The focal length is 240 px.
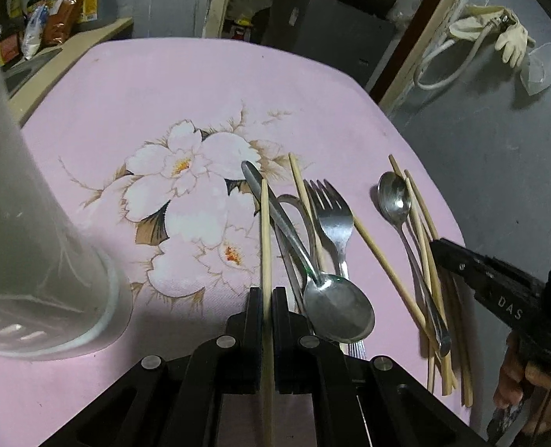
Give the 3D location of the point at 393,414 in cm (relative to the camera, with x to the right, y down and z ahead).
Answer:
(3.2, 4.9, 4.2)

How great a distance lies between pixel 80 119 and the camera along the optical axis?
15.3 centimetres

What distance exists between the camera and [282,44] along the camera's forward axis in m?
0.950

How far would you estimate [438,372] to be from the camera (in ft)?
0.417

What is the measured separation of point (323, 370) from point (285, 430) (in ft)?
0.229

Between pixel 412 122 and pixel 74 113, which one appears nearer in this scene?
pixel 74 113

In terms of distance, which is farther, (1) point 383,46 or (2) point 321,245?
(1) point 383,46

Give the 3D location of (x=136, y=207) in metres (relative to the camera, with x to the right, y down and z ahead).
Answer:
(-0.086, -0.010, 0.131)

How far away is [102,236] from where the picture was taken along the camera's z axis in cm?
11.6

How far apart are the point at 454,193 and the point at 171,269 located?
2.981ft

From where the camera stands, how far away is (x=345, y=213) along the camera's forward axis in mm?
167

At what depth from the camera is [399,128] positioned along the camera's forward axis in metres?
0.898

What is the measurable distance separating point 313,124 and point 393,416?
0.790ft

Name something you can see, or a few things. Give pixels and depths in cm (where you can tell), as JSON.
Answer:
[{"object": "pink cloth", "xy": [185, 88], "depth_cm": 20.4}, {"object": "small spoon", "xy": [393, 201], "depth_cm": 18.2}, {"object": "white perforated utensil holder", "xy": [9, 224]}, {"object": "fork", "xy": [331, 216], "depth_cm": 16.3}, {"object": "dark cabinet", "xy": [325, 29]}, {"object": "large spoon", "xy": [337, 310], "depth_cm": 12.8}]

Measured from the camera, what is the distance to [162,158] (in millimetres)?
154

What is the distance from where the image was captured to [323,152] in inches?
8.22

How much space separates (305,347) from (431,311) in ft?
0.423
